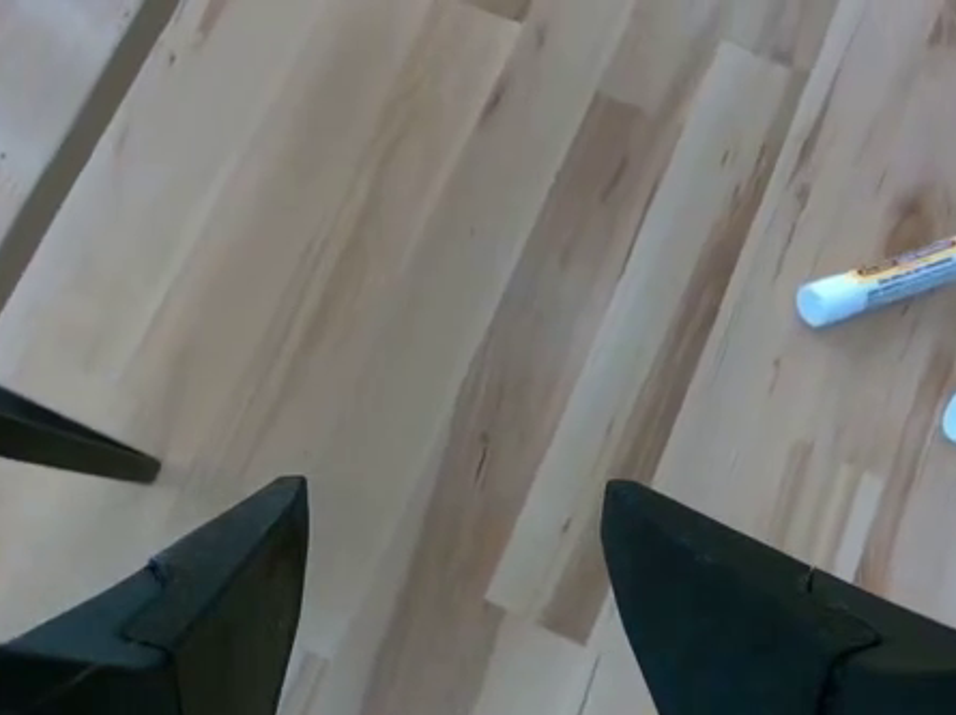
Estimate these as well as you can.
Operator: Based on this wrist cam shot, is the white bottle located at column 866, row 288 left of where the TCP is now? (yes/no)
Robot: no
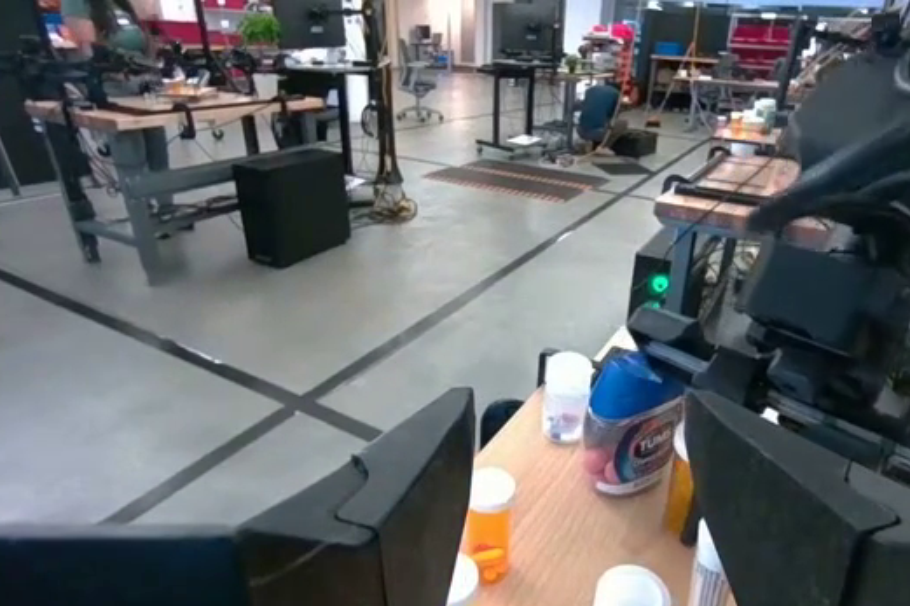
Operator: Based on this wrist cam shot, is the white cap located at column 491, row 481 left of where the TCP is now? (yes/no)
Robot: yes
